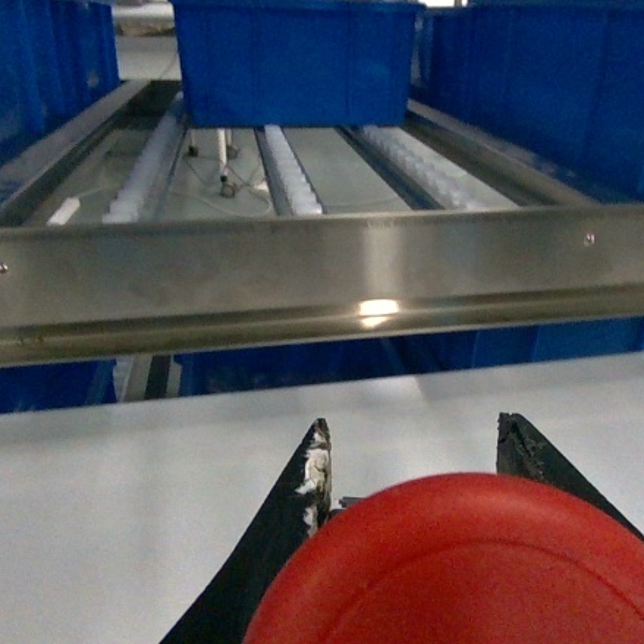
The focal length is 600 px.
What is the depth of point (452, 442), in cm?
48.1
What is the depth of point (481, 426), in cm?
49.7
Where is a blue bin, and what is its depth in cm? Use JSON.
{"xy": [346, 82], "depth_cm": 85.6}
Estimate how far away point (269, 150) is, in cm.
73.3
